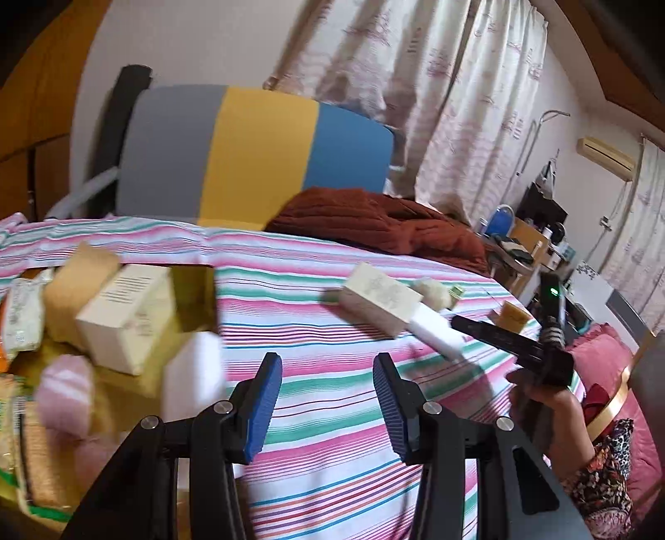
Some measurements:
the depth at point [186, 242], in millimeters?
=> Close to 348 mm.
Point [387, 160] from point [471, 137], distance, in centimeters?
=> Roughly 57.3 cm in a straight line.
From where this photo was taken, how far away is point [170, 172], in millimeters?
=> 732 mm, roughly.
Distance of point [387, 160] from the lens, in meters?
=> Somewhere near 1.018 m.
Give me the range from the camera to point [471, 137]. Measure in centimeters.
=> I'd say 103.8 cm.
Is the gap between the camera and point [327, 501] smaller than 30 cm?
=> yep
